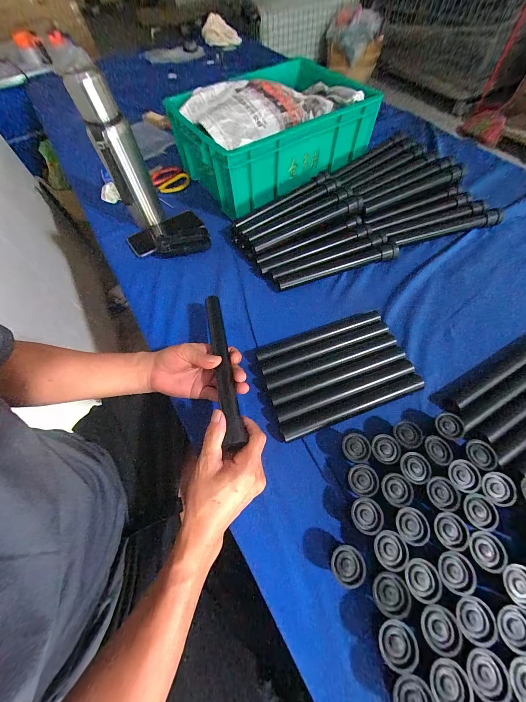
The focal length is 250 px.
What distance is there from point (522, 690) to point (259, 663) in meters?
0.273

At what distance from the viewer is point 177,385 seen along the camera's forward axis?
372 millimetres

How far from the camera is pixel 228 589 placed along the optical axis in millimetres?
377

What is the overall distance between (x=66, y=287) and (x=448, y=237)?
1.148 metres

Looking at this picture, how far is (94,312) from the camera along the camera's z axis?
1268 mm

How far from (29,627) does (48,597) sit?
2.6cm

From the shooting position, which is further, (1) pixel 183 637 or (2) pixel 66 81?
(2) pixel 66 81

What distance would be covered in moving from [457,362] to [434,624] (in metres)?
0.332

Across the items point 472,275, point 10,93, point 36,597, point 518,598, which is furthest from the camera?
point 10,93

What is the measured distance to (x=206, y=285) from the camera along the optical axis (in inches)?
21.53

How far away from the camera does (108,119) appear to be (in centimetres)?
41.9

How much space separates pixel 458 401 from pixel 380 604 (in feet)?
0.871

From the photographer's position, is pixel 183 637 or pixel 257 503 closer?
pixel 183 637

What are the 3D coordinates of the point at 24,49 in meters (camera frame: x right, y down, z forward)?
(-0.931, -1.174, 0.992)

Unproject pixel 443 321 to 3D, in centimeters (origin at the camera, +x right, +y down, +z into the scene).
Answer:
(32.0, -5.2, 45.2)

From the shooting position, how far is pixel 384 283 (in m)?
0.483

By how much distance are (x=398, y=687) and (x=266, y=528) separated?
171 millimetres

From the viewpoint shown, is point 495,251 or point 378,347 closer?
point 378,347

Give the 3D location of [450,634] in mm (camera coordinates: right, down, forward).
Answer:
(179, 270, 242)

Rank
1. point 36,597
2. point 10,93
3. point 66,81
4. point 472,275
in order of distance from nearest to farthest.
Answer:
point 36,597
point 66,81
point 472,275
point 10,93

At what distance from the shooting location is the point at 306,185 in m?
0.562

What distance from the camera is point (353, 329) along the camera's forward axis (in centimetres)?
42.6

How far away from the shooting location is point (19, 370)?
332mm
